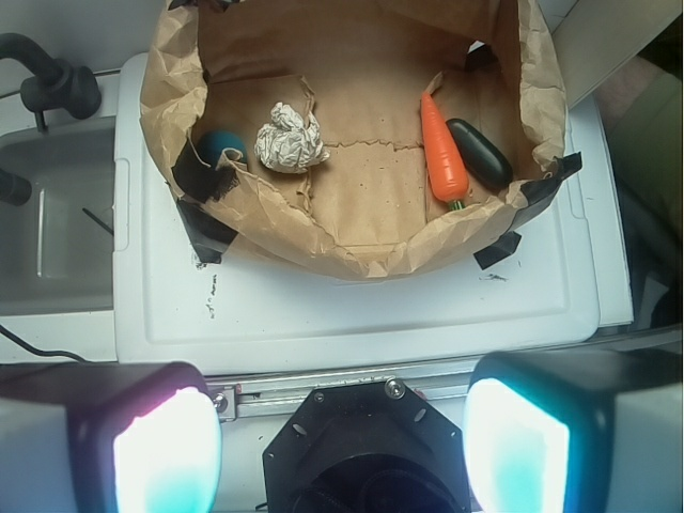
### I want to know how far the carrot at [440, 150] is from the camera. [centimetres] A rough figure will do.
28 centimetres

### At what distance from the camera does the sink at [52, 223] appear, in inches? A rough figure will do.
12 inches

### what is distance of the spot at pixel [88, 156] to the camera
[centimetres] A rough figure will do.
32 centimetres

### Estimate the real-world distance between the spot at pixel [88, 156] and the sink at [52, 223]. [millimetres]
71 millimetres

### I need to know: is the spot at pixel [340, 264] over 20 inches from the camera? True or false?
false

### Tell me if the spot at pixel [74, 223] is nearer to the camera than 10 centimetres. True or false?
false

